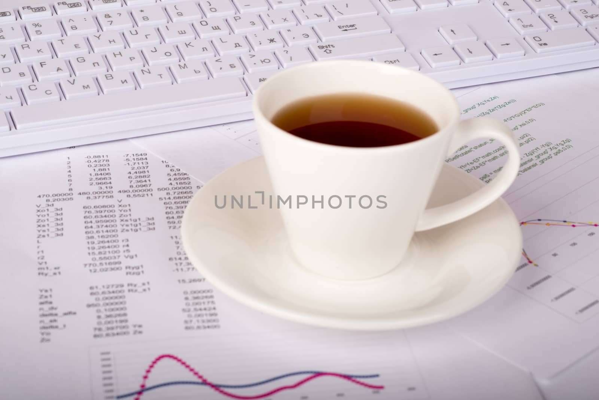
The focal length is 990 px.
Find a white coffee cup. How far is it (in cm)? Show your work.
Pixel: (368, 170)
Opposite edges: (271, 179), (519, 155)
Apparent size = √((519 − 271)² + (179 − 155)²) = 249 px
Actual size ≈ 10.3 cm
Depth = focal length × actual size ÷ apparent size = 990 × 10.3 ÷ 249 = 41.0 cm
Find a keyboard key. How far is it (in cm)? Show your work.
Pixel: (127, 102)
Opposite edges: (12, 118), (242, 86)
Apparent size = √((242 − 12)² + (118 − 86)²) = 232 px
Actual size ≈ 11.6 cm
Depth = focal length × actual size ÷ apparent size = 990 × 11.6 ÷ 232 = 49.5 cm
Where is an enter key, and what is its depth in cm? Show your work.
Pixel: (352, 28)
Opposite edges: (316, 31), (388, 25)
Apparent size = √((388 − 316)² + (31 − 25)²) = 72 px
Actual size ≈ 4.0 cm
Depth = focal length × actual size ÷ apparent size = 990 × 4.0 ÷ 72 = 55.0 cm
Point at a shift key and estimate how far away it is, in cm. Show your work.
Pixel: (356, 47)
Opposite edges: (311, 51), (402, 43)
Apparent size = √((402 − 311)² + (51 − 43)²) = 91 px
Actual size ≈ 4.9 cm
Depth = focal length × actual size ÷ apparent size = 990 × 4.9 ÷ 91 = 53.3 cm
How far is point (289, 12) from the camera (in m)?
0.55
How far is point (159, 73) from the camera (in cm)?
50.7
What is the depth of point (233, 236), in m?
0.43
